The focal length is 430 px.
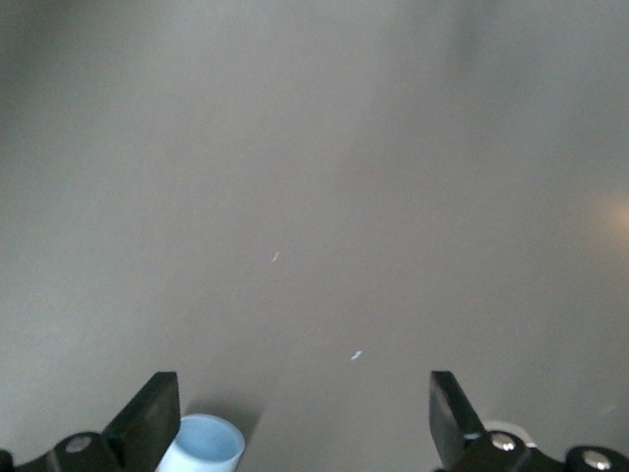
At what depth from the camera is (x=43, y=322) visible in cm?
44.6

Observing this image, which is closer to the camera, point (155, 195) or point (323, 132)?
point (155, 195)

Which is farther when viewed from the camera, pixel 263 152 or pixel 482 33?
pixel 482 33

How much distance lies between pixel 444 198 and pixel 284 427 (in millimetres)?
337

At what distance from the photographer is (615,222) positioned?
0.582 meters

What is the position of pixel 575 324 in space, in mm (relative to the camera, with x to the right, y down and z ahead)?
(360, 122, 579)

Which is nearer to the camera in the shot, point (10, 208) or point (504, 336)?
point (10, 208)

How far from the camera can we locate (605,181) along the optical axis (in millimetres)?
575

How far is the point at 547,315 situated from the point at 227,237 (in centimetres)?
43.4

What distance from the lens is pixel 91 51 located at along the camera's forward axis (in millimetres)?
439

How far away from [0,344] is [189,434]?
8.44 inches

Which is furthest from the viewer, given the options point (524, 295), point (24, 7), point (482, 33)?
point (524, 295)

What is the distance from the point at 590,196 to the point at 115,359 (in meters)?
0.629

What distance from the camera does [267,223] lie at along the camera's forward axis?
0.486 metres

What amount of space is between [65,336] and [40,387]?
0.059 m

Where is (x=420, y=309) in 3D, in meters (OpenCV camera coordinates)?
(0.132, 0.092, 0.531)

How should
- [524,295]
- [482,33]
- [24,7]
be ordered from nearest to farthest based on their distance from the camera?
[24,7]
[482,33]
[524,295]

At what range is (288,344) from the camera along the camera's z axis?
50.0 cm

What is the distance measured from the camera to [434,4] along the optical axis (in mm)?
509

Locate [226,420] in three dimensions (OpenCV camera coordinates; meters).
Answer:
(-0.101, 0.211, 0.492)

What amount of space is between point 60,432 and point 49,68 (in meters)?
0.378

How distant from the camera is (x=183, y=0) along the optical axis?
0.453 meters

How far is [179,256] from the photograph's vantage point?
46.9 cm
